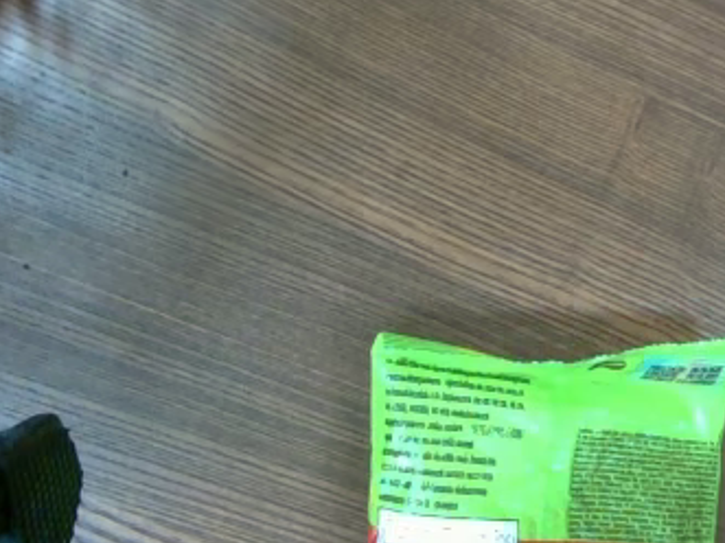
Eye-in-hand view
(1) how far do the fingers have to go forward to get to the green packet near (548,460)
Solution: about 4.3 in
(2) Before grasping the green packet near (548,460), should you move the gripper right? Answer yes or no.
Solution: yes
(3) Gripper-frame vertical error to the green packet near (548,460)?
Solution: down 4.5 in
